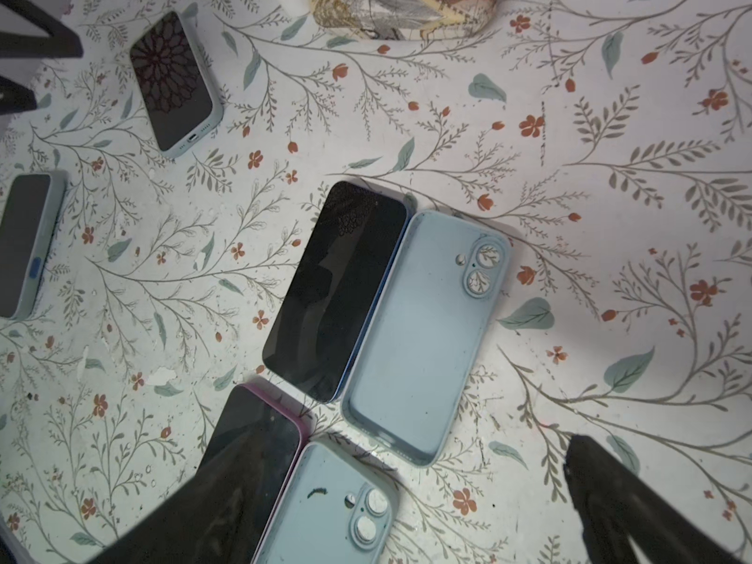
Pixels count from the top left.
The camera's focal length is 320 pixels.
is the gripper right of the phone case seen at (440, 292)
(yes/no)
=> no
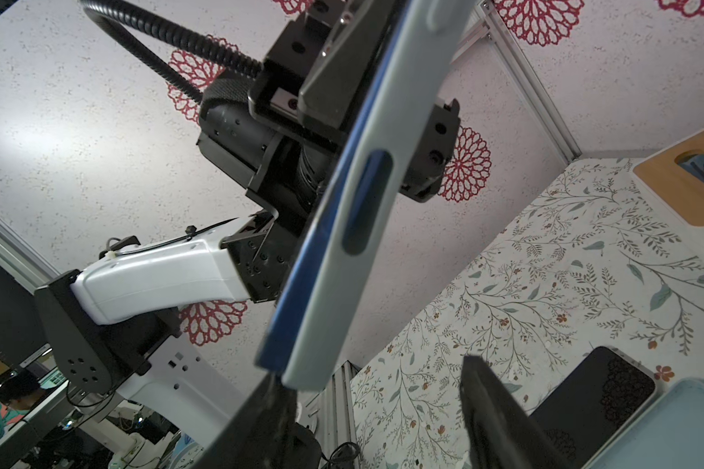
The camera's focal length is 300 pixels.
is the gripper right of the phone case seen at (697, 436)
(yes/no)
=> no
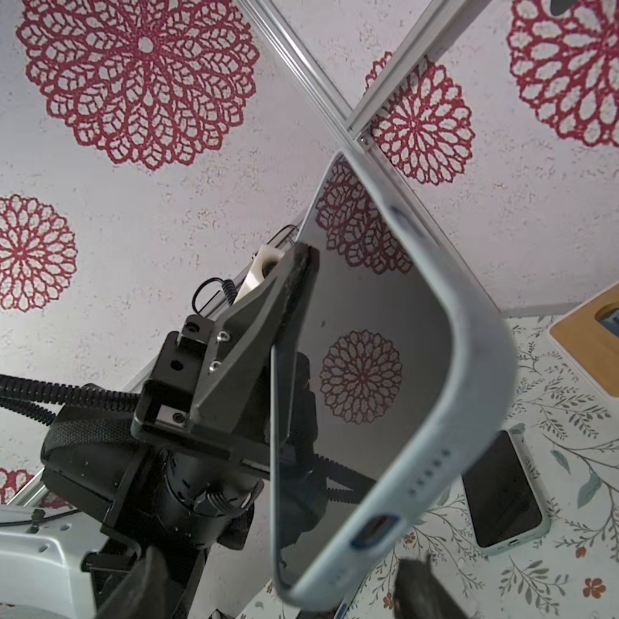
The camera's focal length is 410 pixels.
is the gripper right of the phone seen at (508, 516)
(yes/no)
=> no
